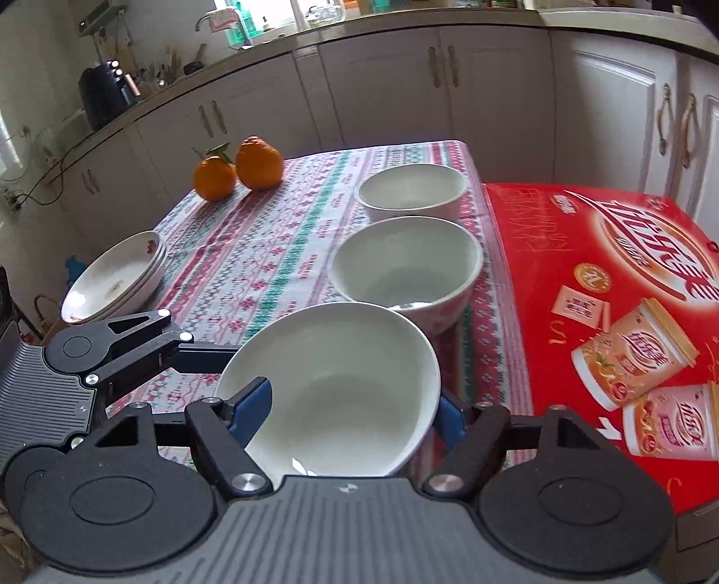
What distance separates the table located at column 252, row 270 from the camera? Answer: 0.363 meters
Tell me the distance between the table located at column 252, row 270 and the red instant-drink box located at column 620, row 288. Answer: 0.386 meters
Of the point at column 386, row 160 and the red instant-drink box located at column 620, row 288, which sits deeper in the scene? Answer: the point at column 386, row 160
